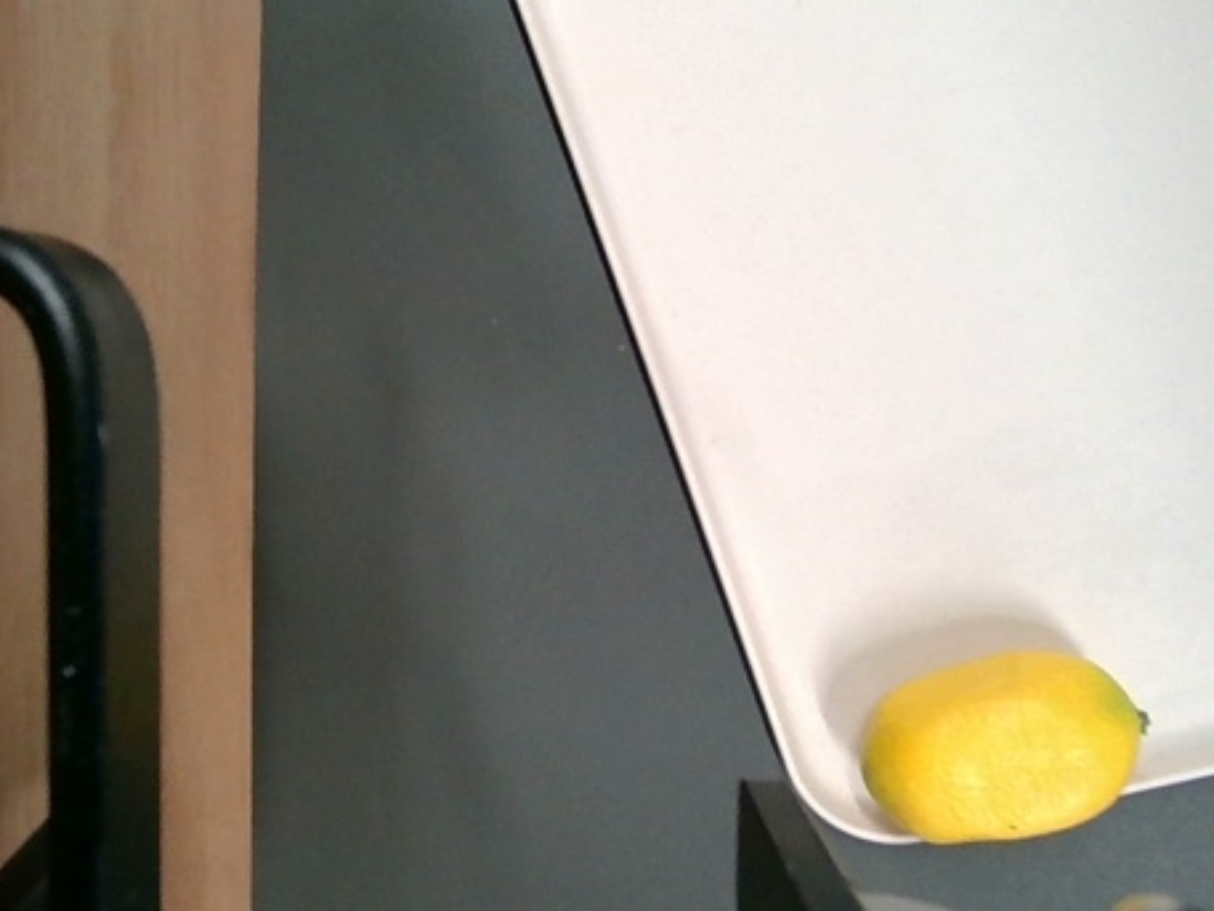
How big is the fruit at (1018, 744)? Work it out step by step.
True size ≈ 8.4 cm
Endpoints: (864, 775), (1145, 719)
Size in the image = sqrt((1145 - 864)^2 + (775 - 719)^2) = 287 px
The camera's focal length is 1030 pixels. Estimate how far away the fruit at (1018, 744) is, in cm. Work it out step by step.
Depth = focal length * true size / size in the image = 1030 * 8.4 / 287 = 30.1 cm
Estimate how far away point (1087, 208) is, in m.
0.324
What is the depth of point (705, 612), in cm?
36.7
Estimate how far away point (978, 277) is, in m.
0.333
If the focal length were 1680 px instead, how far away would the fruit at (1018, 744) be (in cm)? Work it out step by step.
Depth = focal length * true size / size in the image = 1680 * 8.4 / 287 = 49.2 cm
